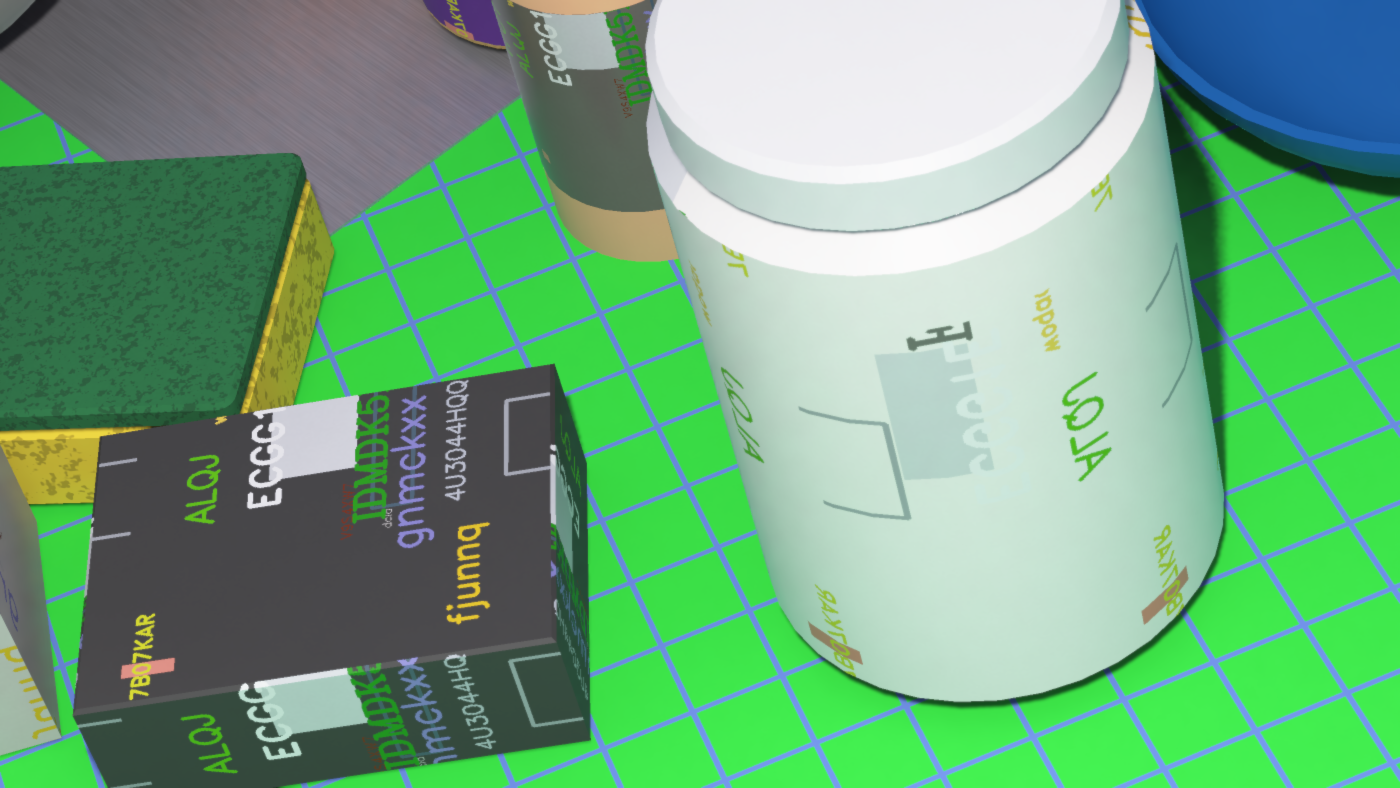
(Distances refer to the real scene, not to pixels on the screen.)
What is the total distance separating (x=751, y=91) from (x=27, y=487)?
23.0cm

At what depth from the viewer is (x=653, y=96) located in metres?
0.726

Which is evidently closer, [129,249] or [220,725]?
[220,725]

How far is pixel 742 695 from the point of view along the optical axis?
78.8 cm

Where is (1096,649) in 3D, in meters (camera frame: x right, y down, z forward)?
(0.073, 0.047, 0.763)

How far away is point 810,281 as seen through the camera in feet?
2.269

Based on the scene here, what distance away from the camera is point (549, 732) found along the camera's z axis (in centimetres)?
78.4

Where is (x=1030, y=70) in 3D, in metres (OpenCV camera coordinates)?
(0.055, -0.054, 0.683)

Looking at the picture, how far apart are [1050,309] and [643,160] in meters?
0.171

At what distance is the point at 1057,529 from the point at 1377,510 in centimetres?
8.3

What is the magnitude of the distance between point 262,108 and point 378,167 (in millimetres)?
38

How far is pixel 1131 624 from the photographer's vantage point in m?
0.763

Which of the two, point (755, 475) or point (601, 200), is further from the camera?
point (601, 200)

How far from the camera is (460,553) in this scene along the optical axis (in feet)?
2.573

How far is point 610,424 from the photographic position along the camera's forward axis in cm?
84.4

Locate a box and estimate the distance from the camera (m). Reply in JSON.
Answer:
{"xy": [338, 587], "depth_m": 0.785}

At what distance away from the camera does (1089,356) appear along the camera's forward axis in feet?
2.339

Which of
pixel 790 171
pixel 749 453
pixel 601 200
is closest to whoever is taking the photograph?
pixel 790 171
